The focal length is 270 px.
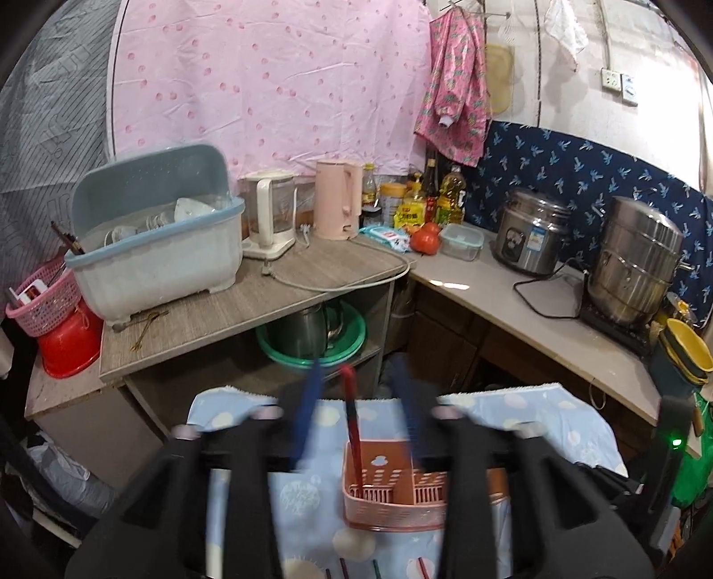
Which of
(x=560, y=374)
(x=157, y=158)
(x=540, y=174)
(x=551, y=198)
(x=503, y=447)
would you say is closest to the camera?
(x=503, y=447)

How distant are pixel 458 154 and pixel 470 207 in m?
0.280

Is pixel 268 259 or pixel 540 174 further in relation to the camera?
pixel 540 174

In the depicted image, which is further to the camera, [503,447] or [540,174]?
[540,174]

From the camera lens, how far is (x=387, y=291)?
830mm

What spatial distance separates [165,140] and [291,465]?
2.549 feet

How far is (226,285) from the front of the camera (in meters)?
0.565

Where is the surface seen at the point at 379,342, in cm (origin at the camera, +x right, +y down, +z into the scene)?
(7.8, 18.6, 94.6)

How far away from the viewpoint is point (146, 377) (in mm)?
478

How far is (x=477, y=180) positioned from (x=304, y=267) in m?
0.919

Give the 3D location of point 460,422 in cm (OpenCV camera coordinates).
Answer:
(3.0, 3.9, 7.0)

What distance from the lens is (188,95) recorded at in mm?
466

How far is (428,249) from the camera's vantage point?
0.850 meters

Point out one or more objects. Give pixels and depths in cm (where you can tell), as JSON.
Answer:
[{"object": "blue-grey dish rack", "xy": [156, 240], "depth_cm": 38.7}, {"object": "rice cooker", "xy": [530, 235], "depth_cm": 71.6}, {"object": "pink slotted utensil holder", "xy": [392, 495], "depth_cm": 27.1}, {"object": "steel steamer", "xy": [637, 267]}, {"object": "counter", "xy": [268, 293], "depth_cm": 56.6}, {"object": "red chopstick", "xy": [352, 428]}]

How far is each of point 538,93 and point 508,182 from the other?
473 millimetres

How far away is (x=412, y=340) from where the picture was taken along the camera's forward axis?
3.342 feet

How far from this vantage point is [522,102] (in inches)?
32.73

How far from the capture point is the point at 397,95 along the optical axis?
0.920 m
